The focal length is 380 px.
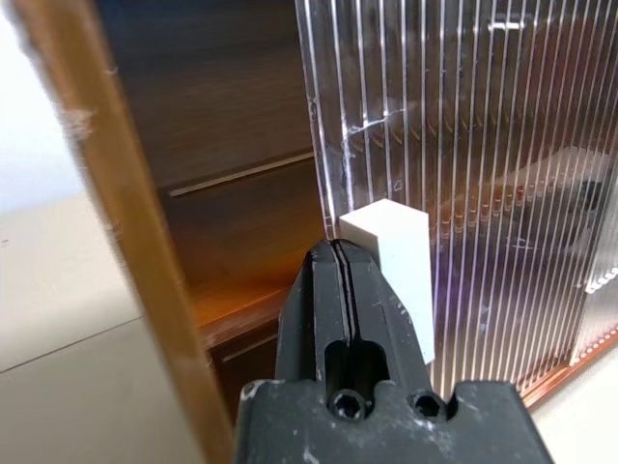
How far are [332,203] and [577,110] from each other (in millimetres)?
116

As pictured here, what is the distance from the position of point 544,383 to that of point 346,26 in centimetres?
23.2

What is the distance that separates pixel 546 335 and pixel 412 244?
0.460ft

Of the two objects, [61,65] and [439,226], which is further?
[439,226]

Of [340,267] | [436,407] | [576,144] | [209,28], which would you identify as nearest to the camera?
[436,407]

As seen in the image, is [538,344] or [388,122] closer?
[388,122]

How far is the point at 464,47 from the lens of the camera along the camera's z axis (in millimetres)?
115

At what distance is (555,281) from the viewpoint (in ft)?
0.60

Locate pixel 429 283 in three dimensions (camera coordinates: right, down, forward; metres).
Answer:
(0.037, 0.015, 0.115)

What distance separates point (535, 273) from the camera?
171mm

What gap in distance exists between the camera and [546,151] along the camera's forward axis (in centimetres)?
14.8

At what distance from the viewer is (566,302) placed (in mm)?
195

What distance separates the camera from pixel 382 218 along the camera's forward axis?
0.11m

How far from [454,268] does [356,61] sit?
0.09 metres

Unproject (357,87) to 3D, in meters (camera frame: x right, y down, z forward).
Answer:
(0.014, -0.040, 0.104)

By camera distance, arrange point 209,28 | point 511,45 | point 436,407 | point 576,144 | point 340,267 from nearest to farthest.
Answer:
point 436,407
point 340,267
point 511,45
point 576,144
point 209,28

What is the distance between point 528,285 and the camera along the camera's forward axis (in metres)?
0.17

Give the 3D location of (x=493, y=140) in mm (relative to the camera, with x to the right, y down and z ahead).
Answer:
(66, -33, 134)

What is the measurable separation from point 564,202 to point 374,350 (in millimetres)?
143

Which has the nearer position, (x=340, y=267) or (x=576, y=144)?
(x=340, y=267)

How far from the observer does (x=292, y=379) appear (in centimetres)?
6.6

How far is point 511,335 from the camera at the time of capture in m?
0.18

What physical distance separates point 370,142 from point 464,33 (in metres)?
0.04
